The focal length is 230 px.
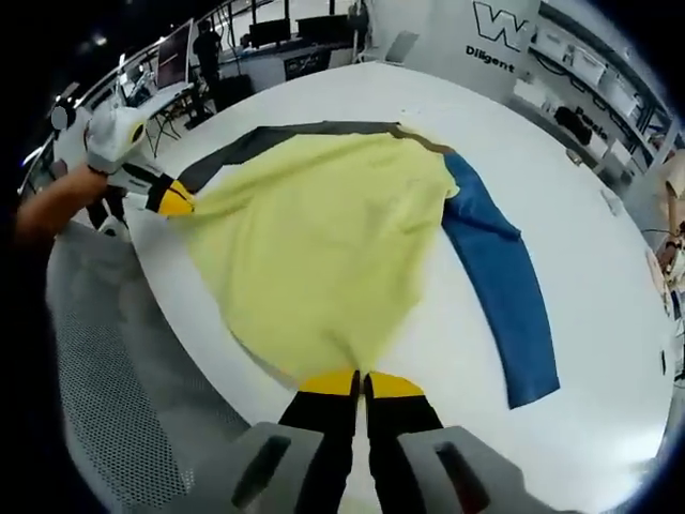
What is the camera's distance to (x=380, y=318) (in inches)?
7.39

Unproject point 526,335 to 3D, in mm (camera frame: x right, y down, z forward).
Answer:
(195, 78, 198)

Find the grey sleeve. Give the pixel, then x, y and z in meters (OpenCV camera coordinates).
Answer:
(257,145), at (-0.182, -0.226, 0.341)

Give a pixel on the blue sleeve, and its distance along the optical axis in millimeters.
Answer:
(503,300), 219 millimeters

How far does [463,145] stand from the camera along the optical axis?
1.213 feet

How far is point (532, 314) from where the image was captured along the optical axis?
210 millimetres

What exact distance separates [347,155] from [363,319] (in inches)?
9.26

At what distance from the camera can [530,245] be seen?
0.850 feet

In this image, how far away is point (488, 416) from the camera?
16.1 centimetres

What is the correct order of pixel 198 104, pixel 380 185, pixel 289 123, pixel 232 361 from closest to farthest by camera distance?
pixel 232 361 < pixel 380 185 < pixel 289 123 < pixel 198 104

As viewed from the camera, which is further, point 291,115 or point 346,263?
point 291,115

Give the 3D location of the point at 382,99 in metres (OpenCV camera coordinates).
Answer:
(0.068, -0.439, 0.464)

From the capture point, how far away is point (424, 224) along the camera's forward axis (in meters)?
0.246

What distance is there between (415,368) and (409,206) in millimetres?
180

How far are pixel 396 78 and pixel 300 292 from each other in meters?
0.836

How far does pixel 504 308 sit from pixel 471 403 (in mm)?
111

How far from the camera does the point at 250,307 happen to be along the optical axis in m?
0.204

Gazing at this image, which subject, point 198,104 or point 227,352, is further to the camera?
point 198,104

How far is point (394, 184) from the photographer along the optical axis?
277 mm
